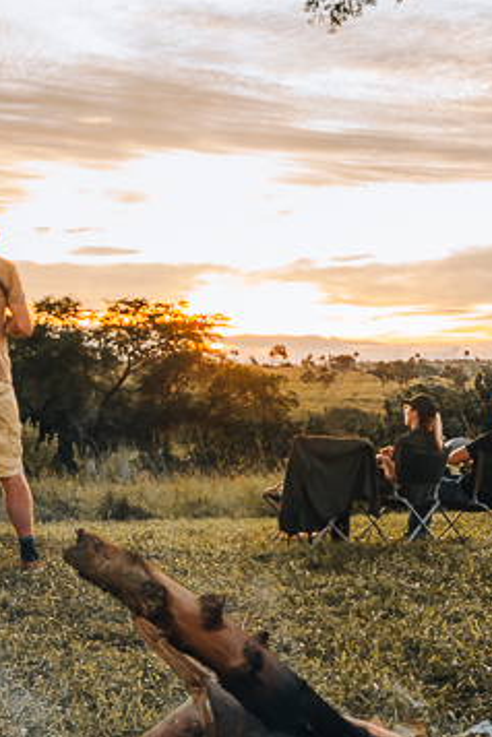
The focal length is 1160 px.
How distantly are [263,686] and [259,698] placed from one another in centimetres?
3

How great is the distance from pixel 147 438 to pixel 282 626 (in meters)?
15.5

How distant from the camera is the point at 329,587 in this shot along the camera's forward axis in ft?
22.4

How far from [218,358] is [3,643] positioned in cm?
1725

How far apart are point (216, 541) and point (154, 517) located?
3325 mm

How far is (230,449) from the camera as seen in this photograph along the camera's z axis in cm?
2034

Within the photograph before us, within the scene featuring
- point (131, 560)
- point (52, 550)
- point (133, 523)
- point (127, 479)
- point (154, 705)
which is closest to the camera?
point (131, 560)

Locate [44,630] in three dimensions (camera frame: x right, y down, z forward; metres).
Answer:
(-0.94, 1.23, 5.45)

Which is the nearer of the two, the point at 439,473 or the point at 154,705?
the point at 154,705

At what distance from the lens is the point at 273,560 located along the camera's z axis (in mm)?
7967

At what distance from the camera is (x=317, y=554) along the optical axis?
8.13 meters

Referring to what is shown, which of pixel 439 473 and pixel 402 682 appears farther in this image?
pixel 439 473

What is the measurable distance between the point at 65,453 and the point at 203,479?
5061 mm

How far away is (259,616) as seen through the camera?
595cm

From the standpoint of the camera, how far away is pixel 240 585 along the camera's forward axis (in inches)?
273

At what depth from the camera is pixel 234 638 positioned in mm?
2231

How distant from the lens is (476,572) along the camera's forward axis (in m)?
7.15

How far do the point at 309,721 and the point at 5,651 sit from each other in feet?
9.80

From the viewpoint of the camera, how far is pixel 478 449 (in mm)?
9094

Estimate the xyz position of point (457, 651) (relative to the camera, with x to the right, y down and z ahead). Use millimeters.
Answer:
(919, 1231, 4945)

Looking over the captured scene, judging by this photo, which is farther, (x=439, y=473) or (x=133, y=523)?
(x=133, y=523)

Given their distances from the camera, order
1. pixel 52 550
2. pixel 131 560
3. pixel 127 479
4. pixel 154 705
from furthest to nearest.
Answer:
pixel 127 479, pixel 52 550, pixel 154 705, pixel 131 560

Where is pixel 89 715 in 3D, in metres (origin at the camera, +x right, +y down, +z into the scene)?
(-0.53, 1.19, 3.97)
